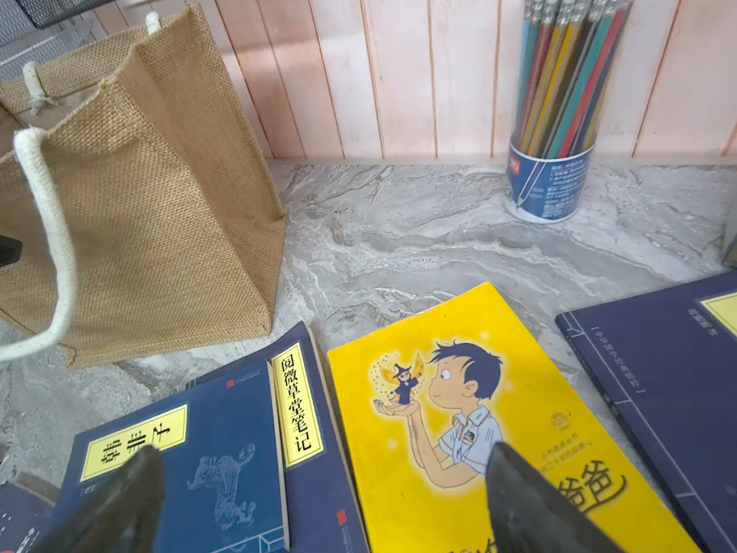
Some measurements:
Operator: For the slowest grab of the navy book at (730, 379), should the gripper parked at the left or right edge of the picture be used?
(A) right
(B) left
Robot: (B)
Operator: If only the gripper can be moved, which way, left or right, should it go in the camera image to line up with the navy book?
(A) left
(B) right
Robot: (B)
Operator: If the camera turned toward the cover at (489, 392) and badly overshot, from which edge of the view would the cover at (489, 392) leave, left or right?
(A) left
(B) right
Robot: (A)
